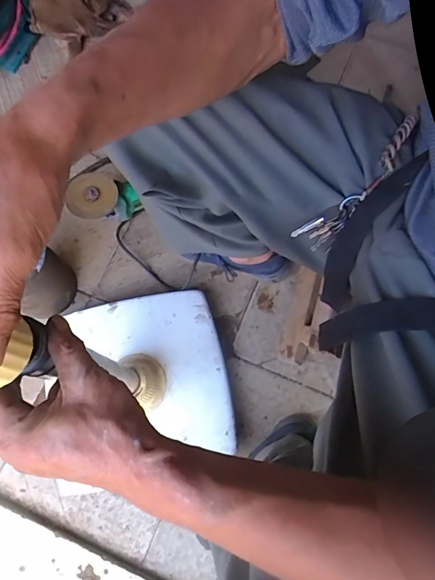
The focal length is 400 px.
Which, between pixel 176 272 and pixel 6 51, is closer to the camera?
pixel 176 272

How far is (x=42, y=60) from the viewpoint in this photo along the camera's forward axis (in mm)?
1001

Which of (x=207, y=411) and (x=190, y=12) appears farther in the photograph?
(x=207, y=411)

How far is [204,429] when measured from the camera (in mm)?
706

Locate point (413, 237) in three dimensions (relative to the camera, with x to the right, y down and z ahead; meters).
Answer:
(0.193, -0.051, 0.392)

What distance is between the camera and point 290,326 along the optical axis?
77.6 cm

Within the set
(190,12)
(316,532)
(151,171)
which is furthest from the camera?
(151,171)

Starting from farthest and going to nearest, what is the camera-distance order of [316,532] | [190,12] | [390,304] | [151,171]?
[151,171] > [390,304] > [190,12] > [316,532]

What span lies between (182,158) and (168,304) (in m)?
0.386

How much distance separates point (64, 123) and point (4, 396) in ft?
0.570

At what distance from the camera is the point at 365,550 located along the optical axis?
0.718 ft

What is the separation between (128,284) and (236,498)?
2.112 feet

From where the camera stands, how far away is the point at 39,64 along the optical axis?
998 mm

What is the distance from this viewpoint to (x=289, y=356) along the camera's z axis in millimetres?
752

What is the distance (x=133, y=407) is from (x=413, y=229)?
12.34 inches

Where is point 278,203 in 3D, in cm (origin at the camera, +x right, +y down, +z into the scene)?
(7.2, -10.1, 46.8)

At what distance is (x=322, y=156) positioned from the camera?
44.3cm

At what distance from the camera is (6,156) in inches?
7.64

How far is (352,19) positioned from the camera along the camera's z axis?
293 millimetres

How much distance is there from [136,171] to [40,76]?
81.2cm

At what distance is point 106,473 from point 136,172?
0.289m

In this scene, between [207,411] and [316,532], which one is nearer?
[316,532]

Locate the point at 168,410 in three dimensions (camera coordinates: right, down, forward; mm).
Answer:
(-87, 212, 705)
